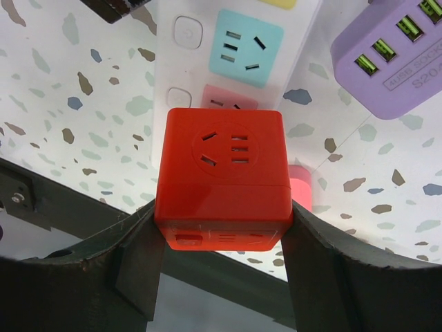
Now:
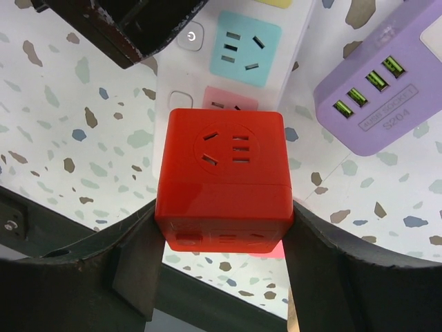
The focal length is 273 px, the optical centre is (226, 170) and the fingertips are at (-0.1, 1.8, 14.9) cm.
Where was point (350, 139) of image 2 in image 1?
[372, 100]
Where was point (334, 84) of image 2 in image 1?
[356, 35]
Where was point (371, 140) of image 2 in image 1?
[396, 101]
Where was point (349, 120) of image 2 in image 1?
[373, 78]
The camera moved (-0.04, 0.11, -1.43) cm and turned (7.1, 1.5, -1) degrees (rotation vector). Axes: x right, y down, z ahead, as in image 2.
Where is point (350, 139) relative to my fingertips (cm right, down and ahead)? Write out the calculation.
In image 1: (372, 100)
Lens distortion: small
Without the rotation = (372, 100) rotated by (-7.1, -1.5, 1) degrees = (361, 138)
Shift in x = 361 - 350 = 11 px
Pixels from centre = 361 - 226 = 135 px
Depth = (focal length · move right - pixels from centre · move ahead) / shift = (273 · (-0.04) - 135 · (-1.43)) / 11 = (-10.92 - (-193.05)) / 11 = 182.13 / 11 = 16.6 cm
Right of the camera = (x - centre x) · depth / focal length = (350 - 226) · 16.6 / 273 = 7.5 cm
Down from the camera = (y - centre y) · depth / focal length = (139 - 170) · 16.6 / 273 = -1.9 cm
Offset = (right, down, depth) - fingertips = (7.5, -1.9, 16.6) - (-0.1, 1.8, 14.9) = (7.6, -3.7, 1.7) cm
Between the fingers? no
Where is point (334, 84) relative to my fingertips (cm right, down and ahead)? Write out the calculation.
In image 1: (356, 35)
Lens distortion: small
Without the rotation = (356, 35) rotated by (-7.1, -1.5, 1) degrees = (343, 78)
Shift in x = 343 - 334 = 9 px, too small to triangulate
Depth by eye ≈ 15.7 cm
Right of the camera = (x - centre x) · depth / focal length = (334 - 226) · 15.7 / 273 = 6.2 cm
Down from the camera = (y - centre y) · depth / focal length = (84 - 170) · 15.7 / 273 = -4.9 cm
Offset = (right, down, depth) - fingertips = (6.2, -4.9, 15.7) - (-0.1, 1.8, 14.9) = (6.3, -6.7, 0.8) cm
Between the fingers? no
